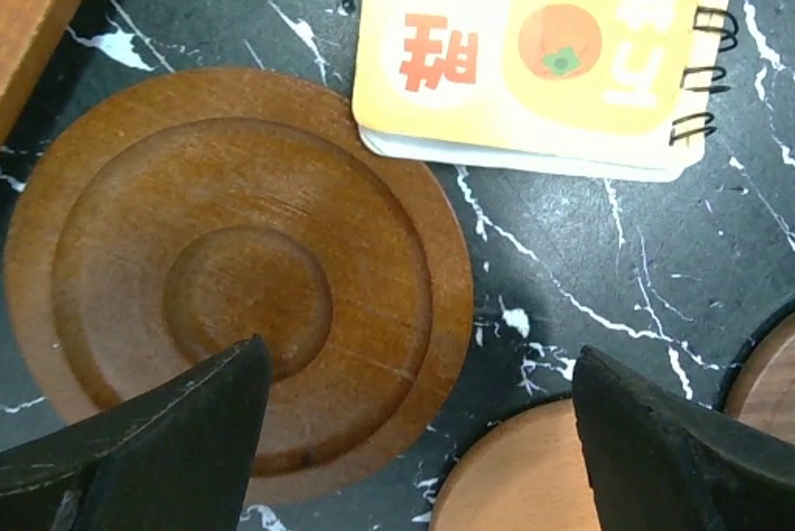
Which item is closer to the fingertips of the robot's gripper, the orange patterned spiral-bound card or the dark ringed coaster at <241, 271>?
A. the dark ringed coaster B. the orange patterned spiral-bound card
A
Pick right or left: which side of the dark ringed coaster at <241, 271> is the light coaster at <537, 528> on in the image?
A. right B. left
A
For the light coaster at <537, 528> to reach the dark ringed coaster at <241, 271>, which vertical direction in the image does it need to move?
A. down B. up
B
